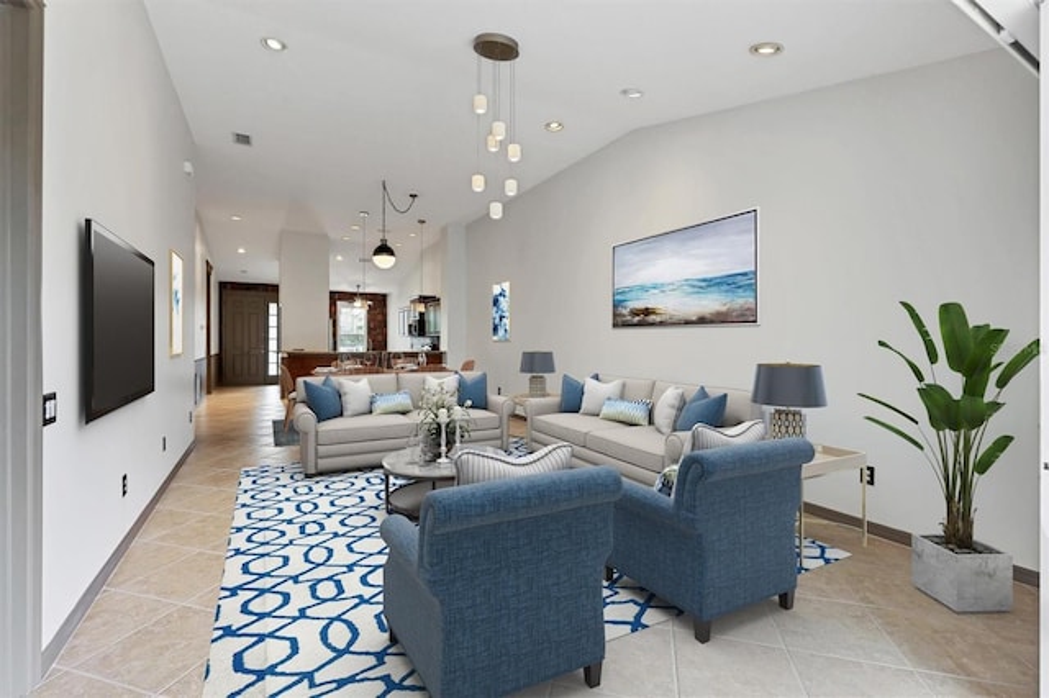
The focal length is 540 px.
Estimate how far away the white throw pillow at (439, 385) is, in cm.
594.7
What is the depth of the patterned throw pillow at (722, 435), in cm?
259.8
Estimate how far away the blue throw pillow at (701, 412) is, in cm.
411.3
